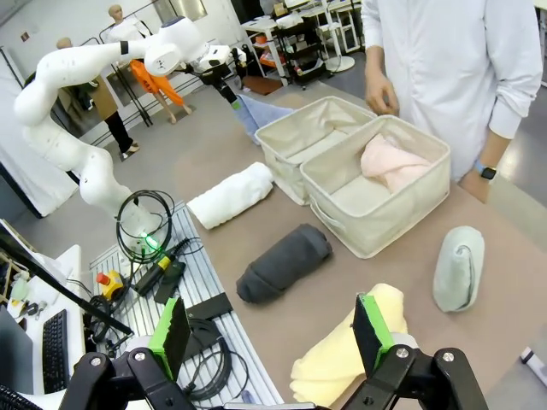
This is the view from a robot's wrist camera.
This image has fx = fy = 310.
[request] In this photo, with respect to the metal plate at [200, 285], does the dark grey towel at [299, 254] appear left or right?
[a] left [b] right
[reply] b
[request] To be at the metal plate at [200, 285], must the yellow towel at [327, 369] go farther from the camera or closer to it?
[a] farther [b] closer
[reply] a
[request] Measured from the camera, is the yellow towel at [327, 369] farther or closer than the light blue towel at [253, 113]?
[a] farther [b] closer
[reply] b
